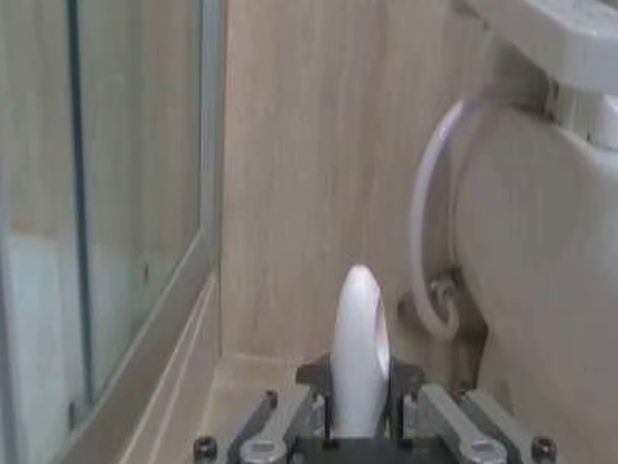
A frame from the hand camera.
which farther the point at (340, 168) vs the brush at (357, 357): The point at (340, 168).
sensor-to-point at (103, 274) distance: 47.4 cm.
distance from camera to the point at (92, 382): 42.8 cm.
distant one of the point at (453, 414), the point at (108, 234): The point at (108, 234).
